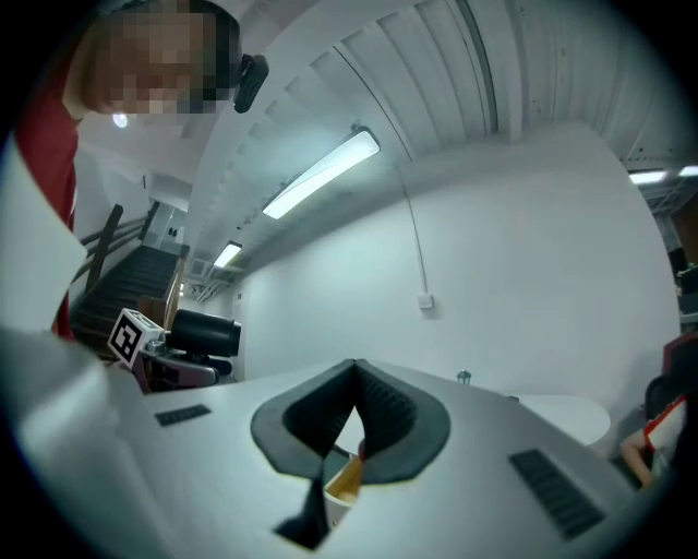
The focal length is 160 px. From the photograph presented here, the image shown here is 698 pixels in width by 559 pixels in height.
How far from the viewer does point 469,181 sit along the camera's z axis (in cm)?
97.0

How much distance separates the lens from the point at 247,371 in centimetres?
232.2

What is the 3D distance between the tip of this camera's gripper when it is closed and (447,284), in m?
1.051

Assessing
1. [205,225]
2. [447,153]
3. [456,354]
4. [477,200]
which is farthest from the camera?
[205,225]

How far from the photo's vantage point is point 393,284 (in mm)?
1182

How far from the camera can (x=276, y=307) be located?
2.059 metres

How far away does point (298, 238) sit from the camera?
209.7cm

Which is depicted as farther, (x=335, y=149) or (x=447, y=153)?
(x=447, y=153)

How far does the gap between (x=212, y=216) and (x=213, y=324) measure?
2582mm

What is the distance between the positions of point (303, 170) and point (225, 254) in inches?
82.01

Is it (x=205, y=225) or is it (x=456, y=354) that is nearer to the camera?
(x=456, y=354)

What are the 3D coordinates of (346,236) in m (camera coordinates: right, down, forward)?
(-0.060, -0.415, 1.576)

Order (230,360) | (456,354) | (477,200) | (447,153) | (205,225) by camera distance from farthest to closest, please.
(230,360)
(205,225)
(447,153)
(477,200)
(456,354)

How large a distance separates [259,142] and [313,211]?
104.5 cm

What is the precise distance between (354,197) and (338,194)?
239 millimetres

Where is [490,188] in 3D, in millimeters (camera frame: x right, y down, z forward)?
(975, -641, 872)

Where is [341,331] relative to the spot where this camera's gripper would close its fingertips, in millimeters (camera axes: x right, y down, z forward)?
(-83, 395, 1252)

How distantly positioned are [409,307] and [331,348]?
2.572 feet

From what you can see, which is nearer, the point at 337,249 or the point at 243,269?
the point at 337,249

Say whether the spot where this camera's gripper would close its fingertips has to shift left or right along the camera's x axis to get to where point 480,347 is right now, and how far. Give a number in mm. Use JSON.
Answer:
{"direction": "right", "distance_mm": 744}

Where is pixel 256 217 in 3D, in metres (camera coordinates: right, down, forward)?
(-1.321, -0.842, 2.008)

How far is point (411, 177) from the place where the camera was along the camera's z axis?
1.278 m

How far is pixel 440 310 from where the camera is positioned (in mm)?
955

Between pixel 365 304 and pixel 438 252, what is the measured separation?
659 mm

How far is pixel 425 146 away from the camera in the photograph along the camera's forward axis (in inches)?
45.32

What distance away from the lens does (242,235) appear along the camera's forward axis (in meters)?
2.358

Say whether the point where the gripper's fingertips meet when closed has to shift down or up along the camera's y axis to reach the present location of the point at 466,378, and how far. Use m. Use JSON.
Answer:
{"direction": "down", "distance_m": 0.448}
